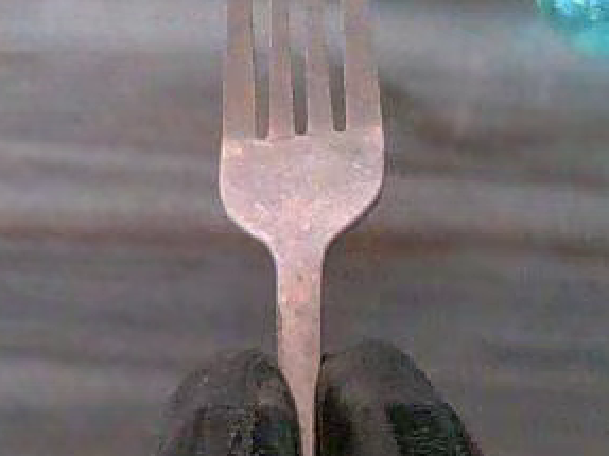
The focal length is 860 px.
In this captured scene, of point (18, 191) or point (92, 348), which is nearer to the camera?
point (92, 348)

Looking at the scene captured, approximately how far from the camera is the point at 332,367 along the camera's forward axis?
0.304 ft

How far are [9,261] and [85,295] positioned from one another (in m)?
0.02

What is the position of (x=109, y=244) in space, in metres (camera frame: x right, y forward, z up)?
(-0.042, 0.182, -0.004)

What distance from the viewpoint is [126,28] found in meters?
0.27

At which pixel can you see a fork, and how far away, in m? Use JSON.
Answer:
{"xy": [300, 145], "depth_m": 0.129}

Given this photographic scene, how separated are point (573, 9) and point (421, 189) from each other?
10.7cm

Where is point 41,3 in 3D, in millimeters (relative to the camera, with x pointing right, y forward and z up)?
(-85, 275, 72)

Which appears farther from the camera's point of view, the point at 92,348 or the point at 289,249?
the point at 92,348

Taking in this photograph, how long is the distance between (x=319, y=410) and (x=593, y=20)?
222mm

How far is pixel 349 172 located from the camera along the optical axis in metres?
0.12

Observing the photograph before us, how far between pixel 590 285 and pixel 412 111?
0.07 metres

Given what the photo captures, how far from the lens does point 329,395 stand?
0.281ft

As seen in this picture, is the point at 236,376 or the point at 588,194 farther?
the point at 588,194

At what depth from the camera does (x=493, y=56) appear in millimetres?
264

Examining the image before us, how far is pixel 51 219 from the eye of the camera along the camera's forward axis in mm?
188

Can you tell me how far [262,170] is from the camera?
4.99 inches

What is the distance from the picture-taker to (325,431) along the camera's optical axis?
0.08 metres
